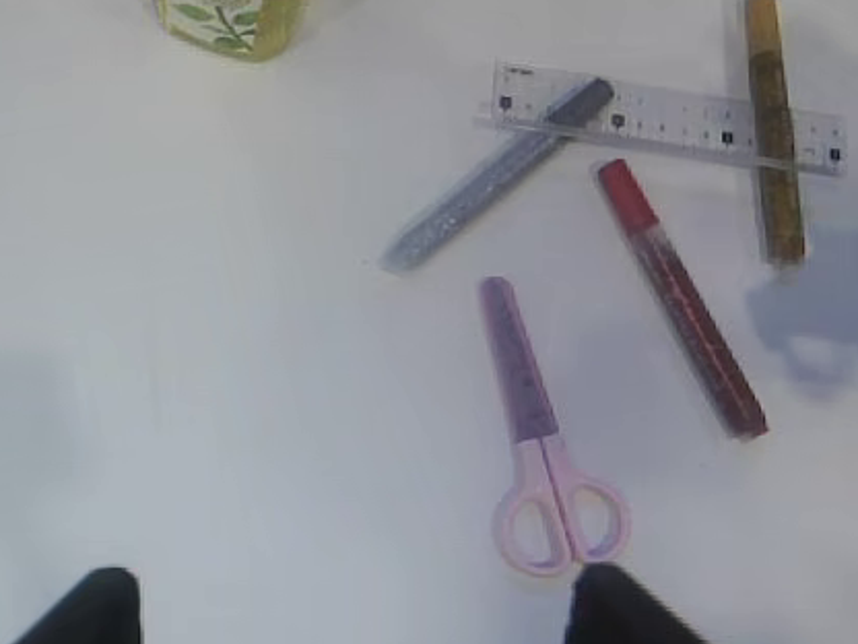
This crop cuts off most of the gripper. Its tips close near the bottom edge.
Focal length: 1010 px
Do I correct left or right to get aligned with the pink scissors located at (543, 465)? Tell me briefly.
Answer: Easy: right.
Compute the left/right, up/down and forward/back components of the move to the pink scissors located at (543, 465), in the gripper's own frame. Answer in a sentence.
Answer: Go 3.1 inches to the right, 4.3 inches down and 10.4 inches forward.
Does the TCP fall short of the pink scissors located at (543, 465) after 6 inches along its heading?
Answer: Yes.
